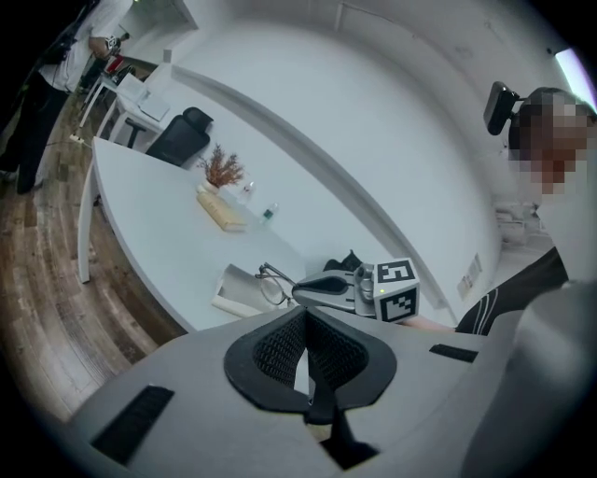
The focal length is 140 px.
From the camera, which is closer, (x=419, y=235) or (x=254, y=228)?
(x=254, y=228)

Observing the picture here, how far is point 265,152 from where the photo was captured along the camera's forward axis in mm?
1065

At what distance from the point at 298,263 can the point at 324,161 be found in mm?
841

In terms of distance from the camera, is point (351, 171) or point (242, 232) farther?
point (351, 171)

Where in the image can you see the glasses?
(271,281)

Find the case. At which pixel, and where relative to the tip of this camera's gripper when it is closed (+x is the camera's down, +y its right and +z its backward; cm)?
(233, 291), offset (6.7, -15.9, -17.8)

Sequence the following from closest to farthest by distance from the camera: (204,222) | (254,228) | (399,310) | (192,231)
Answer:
(399,310) → (192,231) → (204,222) → (254,228)

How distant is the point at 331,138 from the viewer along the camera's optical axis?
3.027 feet

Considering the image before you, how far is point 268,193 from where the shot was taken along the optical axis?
3.636 ft

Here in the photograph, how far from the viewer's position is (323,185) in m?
1.108

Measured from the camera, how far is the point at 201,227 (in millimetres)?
417

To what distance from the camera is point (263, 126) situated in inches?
40.66

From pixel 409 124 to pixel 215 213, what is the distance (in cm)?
166.7

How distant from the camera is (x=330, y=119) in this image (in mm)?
901

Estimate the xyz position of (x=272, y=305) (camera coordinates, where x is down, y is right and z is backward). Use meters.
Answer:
(0.180, -0.075, -0.351)

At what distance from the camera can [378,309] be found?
0.157 m

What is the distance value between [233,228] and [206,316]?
17.16 inches

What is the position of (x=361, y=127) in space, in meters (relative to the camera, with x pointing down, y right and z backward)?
(-0.887, 0.482, -0.907)

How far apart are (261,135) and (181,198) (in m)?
0.965
